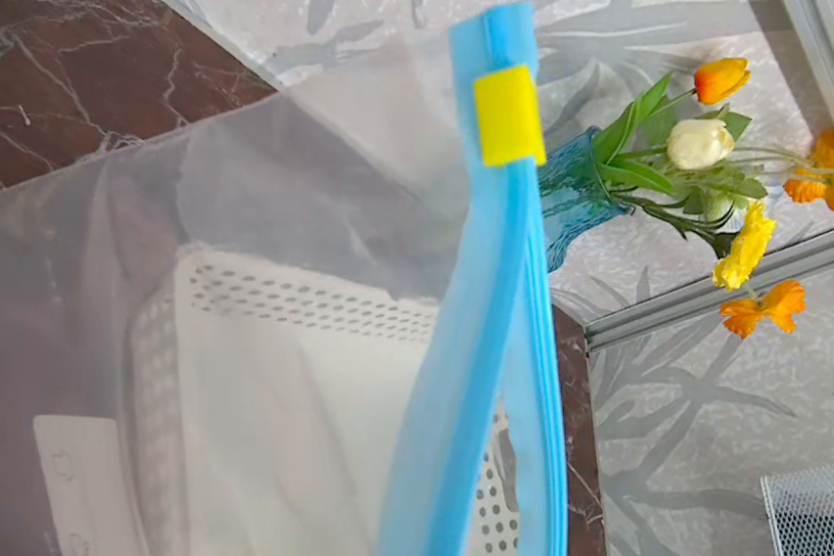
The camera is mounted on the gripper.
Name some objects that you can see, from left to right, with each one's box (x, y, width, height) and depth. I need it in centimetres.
1. blue glass vase: [539, 128, 88, 144], 61.7 cm
2. artificial flower: [666, 118, 69, 53], 49.3 cm
3. artificial flower: [694, 58, 56, 48], 58.3 cm
4. artificial flower: [713, 201, 64, 89], 56.4 cm
5. artificial flower: [719, 280, 88, 59], 62.5 cm

